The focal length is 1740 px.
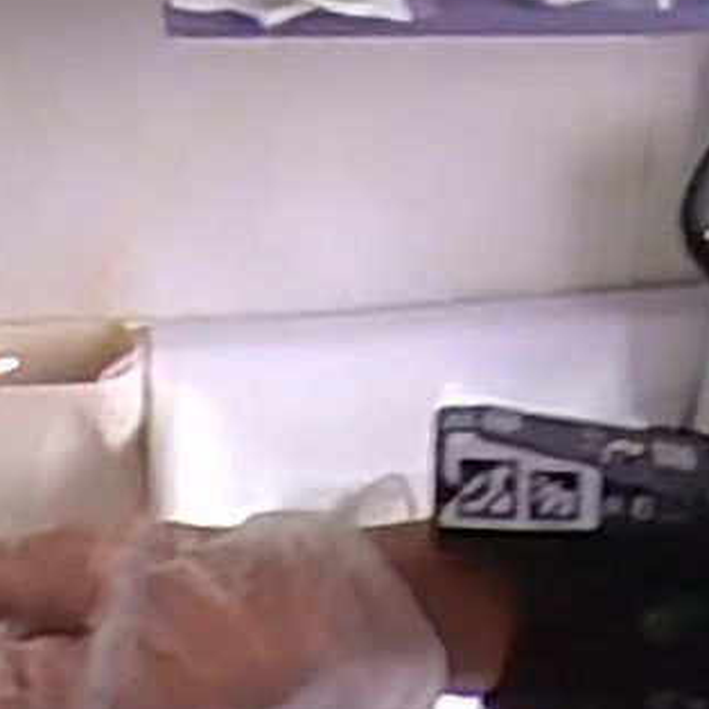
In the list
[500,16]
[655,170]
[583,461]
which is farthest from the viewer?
[655,170]

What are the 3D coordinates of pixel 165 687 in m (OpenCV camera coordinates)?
(-0.046, 0.081, 0.422)

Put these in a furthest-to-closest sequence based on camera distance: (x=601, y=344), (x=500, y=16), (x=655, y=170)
(x=601, y=344) → (x=655, y=170) → (x=500, y=16)

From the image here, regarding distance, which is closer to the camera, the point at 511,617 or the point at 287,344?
the point at 511,617

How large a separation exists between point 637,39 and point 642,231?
0.152 m

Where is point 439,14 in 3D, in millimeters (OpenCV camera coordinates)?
(36, -141, 731)

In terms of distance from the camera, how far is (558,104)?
2.613 ft

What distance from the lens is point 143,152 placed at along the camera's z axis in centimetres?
81.7

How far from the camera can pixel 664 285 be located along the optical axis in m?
0.916

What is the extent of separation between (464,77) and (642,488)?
386 millimetres

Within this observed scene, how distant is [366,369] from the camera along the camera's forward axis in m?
0.911

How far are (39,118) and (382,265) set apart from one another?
0.180 meters

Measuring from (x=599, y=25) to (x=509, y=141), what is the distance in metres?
0.088

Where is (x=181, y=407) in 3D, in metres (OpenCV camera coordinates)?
(-0.087, 0.027, 0.889)

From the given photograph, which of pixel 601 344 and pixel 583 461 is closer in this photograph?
pixel 583 461

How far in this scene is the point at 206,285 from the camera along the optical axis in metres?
0.887

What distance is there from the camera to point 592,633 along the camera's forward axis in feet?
1.397

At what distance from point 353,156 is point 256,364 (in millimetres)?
138

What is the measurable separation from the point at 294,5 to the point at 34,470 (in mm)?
286

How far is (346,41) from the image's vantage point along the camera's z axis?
73.5 centimetres

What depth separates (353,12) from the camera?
738mm

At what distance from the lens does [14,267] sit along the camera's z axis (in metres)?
0.882
